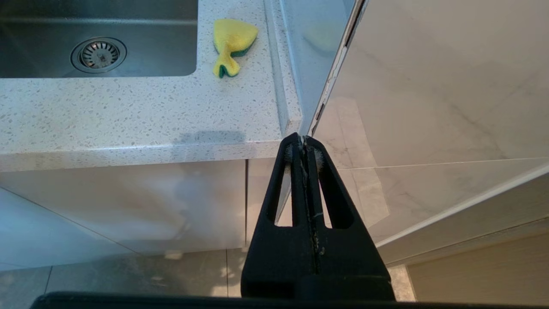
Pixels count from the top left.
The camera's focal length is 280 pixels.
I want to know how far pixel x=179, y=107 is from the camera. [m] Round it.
0.32
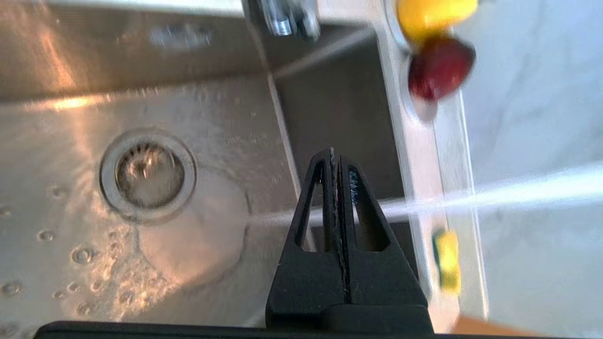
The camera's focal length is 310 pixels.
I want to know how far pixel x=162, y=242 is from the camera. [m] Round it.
0.38
